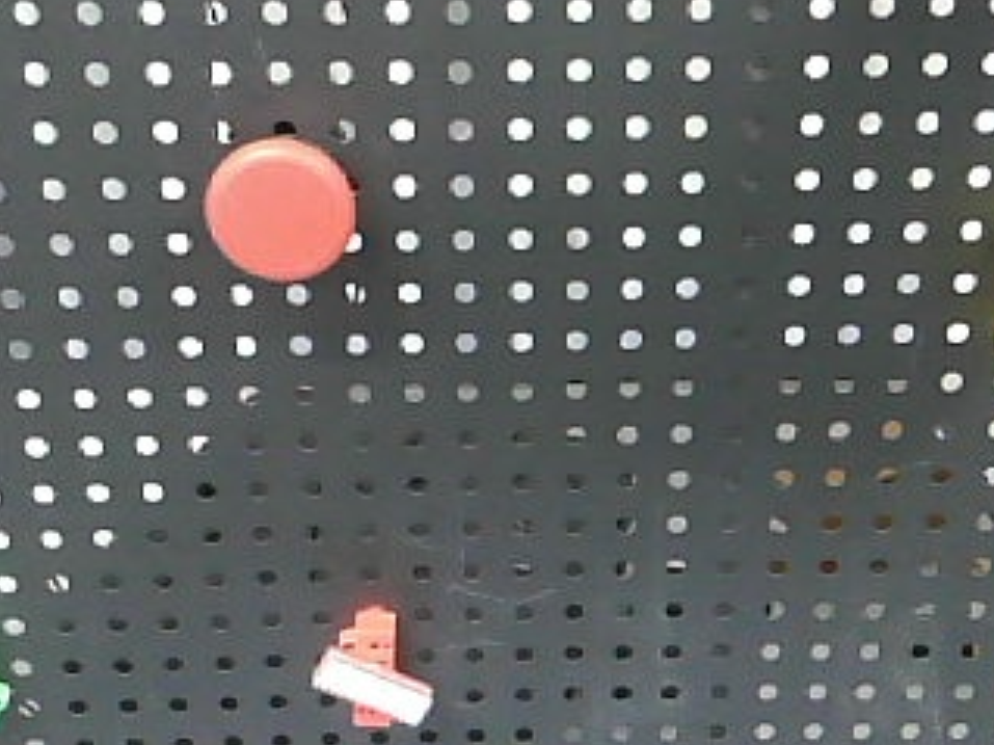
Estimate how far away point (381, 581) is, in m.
0.476
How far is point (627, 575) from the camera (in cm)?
47.7
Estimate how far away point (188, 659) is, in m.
0.483
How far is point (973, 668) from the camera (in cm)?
49.4
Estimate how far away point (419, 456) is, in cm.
45.6
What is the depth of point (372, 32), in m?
0.401
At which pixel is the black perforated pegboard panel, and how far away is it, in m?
(232, 360), 0.439 m
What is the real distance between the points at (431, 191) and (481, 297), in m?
0.034
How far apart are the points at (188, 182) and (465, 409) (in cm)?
10.2
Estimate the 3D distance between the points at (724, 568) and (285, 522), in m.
0.136
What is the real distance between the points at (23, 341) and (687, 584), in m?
0.211
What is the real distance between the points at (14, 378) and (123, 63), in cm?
9.9
